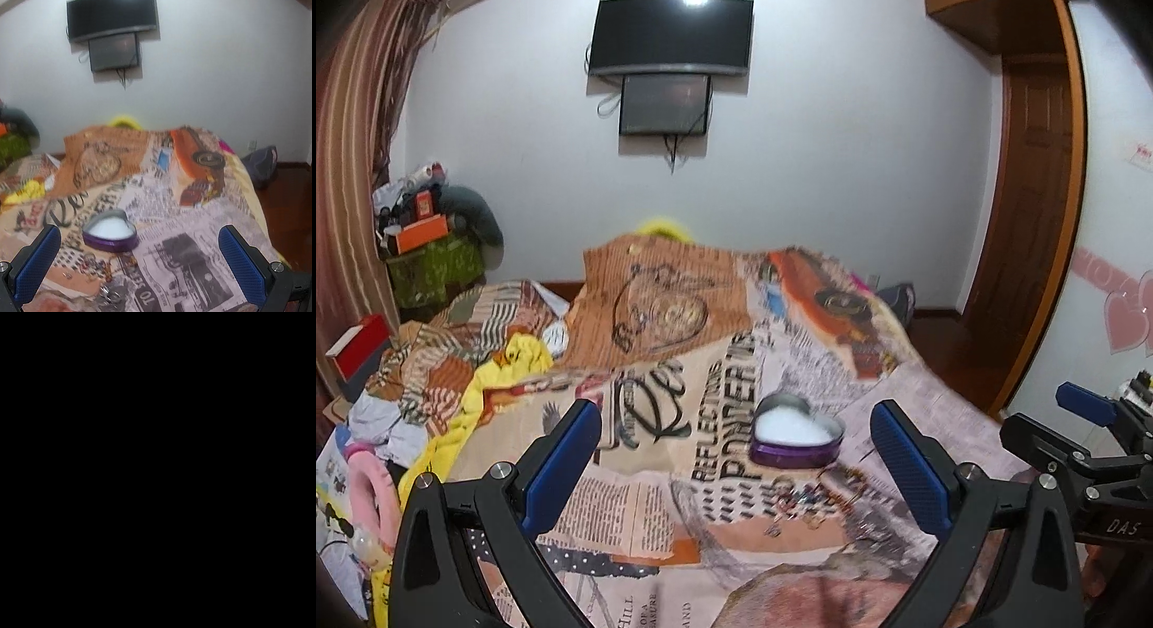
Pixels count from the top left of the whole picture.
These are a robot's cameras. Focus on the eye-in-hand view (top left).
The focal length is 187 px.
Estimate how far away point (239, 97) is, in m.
1.338
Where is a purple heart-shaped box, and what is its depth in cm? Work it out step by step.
Location: (111, 234)
Edges: (82, 235), (135, 228)
Apparent size = √((135 − 82)² + (235 − 228)²) = 53 px
Physical size ≈ 9.9 cm
Depth = focal length × physical size / apparent size = 187 × 9.9 / 53 = 34.9 cm
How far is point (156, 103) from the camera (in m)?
1.472
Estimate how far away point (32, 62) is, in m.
1.332
